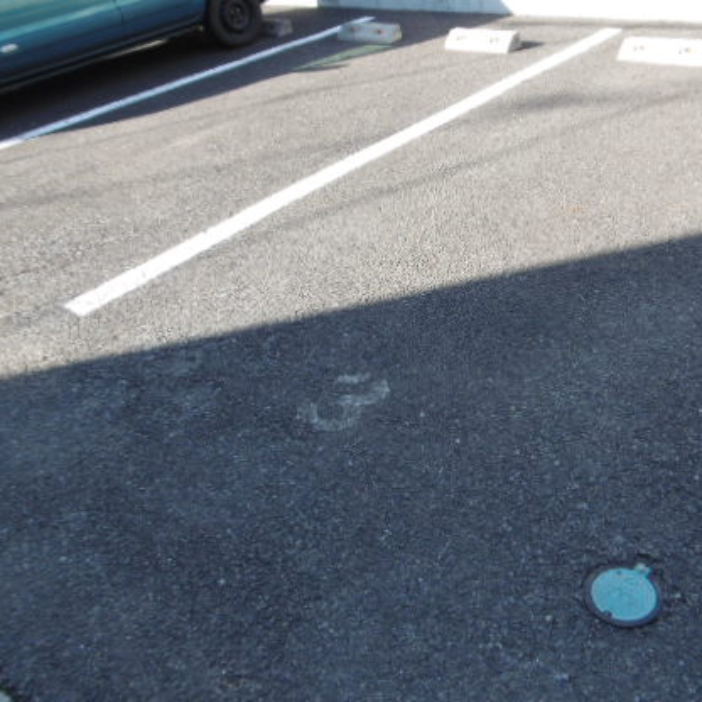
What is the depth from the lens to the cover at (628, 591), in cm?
154.5
